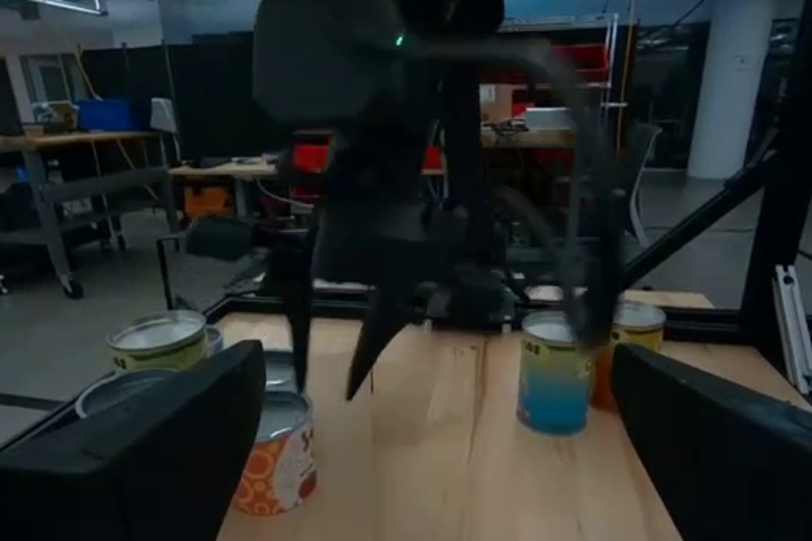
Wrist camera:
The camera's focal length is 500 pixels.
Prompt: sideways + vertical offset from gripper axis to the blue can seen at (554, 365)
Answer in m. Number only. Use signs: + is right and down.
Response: (0.121, 0.166)

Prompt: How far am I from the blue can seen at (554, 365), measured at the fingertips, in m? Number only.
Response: 0.362

